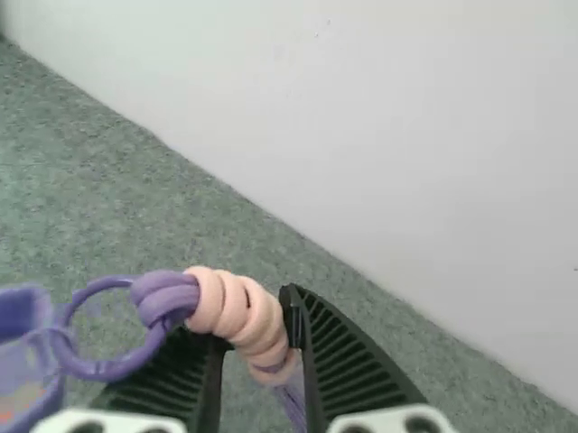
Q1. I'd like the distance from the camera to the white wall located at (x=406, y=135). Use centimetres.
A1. roughly 32.0 cm

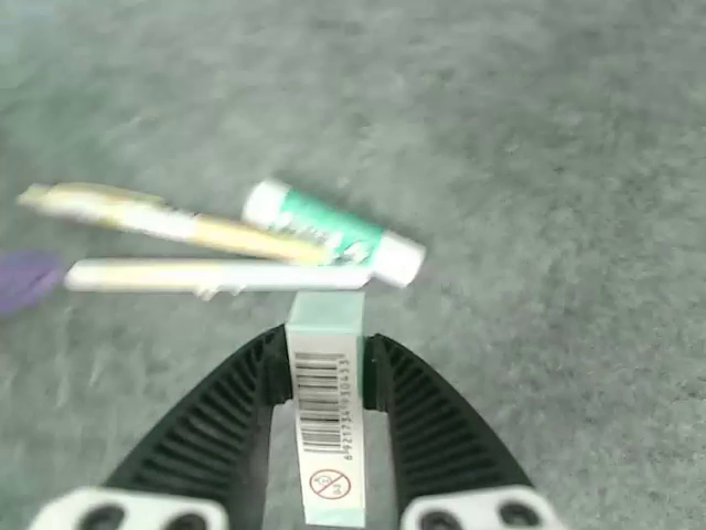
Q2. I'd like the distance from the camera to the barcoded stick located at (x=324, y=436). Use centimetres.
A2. roughly 12.8 cm

